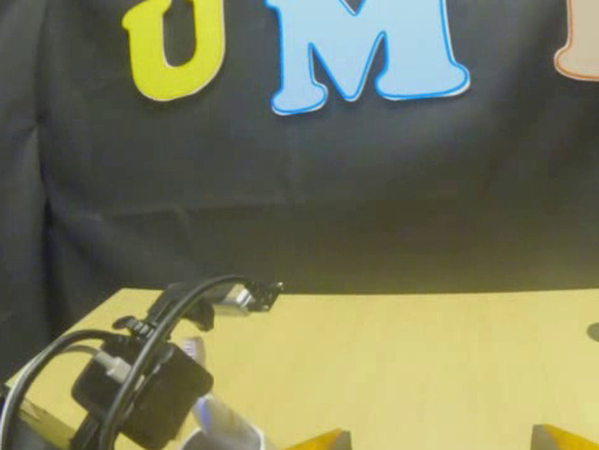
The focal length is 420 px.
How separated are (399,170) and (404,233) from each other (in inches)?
4.93

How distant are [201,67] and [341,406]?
0.76m

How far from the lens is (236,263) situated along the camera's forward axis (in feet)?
2.96

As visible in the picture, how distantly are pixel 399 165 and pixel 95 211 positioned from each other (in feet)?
2.55

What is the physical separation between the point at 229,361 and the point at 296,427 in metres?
0.19

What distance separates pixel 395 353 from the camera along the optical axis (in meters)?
0.51

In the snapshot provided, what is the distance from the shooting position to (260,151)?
2.575ft

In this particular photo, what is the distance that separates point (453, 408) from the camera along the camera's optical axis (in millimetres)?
376

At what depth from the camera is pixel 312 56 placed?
2.181 feet

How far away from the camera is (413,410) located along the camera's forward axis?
1.285ft

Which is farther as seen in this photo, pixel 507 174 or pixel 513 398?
pixel 507 174

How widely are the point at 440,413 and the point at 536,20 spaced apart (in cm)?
60.4

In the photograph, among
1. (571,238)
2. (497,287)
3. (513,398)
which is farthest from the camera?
(497,287)

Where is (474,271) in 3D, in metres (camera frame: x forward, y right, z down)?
(0.636, 0.293, 0.089)

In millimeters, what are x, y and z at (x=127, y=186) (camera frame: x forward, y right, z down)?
(946, -438, -112)

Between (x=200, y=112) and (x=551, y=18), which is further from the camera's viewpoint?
(x=200, y=112)

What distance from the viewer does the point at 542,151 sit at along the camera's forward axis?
1.669ft

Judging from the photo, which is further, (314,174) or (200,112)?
(200,112)

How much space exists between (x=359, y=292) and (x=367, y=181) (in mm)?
246

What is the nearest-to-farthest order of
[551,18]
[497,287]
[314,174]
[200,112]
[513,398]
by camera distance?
1. [513,398]
2. [551,18]
3. [497,287]
4. [314,174]
5. [200,112]

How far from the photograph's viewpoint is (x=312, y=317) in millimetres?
665

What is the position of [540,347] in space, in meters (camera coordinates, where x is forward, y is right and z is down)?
(0.438, 0.306, 0.183)

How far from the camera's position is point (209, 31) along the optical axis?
29.88 inches
